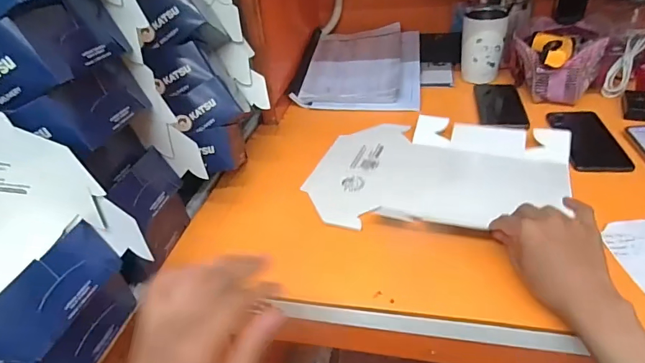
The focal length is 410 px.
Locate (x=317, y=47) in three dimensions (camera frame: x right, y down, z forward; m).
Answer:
(-0.011, -0.309, 0.953)

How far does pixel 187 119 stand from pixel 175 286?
29.4 centimetres

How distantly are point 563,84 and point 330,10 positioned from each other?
0.558 m

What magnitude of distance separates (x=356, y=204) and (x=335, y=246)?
0.269 ft

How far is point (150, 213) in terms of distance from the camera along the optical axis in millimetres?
465

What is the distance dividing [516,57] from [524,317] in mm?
554

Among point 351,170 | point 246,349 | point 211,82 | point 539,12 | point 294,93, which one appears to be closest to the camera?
point 246,349

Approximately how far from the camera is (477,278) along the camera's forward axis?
41.7cm

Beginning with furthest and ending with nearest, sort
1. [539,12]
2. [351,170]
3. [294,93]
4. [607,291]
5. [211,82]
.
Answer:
1. [539,12]
2. [294,93]
3. [351,170]
4. [211,82]
5. [607,291]

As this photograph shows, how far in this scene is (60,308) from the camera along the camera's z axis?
350 millimetres

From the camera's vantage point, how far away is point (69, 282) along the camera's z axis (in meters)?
0.359

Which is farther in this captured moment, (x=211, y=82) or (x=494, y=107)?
(x=494, y=107)

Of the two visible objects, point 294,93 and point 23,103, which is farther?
point 294,93

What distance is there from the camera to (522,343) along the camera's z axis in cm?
36.7

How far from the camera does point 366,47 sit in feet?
3.040

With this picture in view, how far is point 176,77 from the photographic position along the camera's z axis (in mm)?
532

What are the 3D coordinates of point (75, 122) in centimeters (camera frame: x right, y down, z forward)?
(-22.7, -5.5, 38.1)

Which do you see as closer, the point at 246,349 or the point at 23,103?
the point at 246,349

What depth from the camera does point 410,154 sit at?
63.5cm

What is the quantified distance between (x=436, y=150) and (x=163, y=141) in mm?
392

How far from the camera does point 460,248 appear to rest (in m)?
0.452

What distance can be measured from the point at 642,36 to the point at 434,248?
0.614 m

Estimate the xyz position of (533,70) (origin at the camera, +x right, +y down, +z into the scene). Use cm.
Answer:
(36.4, -19.1, 71.4)
